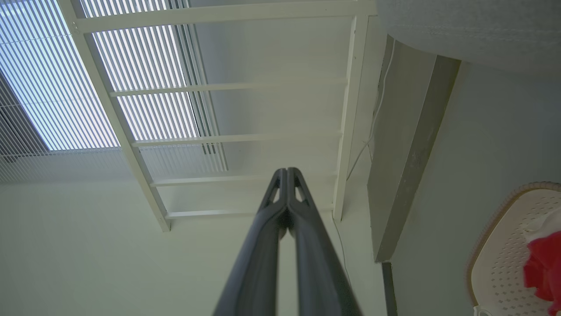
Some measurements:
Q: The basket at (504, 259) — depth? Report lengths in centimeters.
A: It's 36.4 centimeters away.
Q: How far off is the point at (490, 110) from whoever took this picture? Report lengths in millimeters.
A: Roughly 472 millimeters.
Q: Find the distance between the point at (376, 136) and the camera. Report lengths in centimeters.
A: Somewhere near 93.3 centimeters.
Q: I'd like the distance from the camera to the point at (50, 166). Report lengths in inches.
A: It's about 43.9 inches away.
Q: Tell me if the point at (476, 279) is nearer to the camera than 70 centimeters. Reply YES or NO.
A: YES.
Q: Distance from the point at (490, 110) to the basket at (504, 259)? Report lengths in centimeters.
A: Looks like 31.7 centimeters.
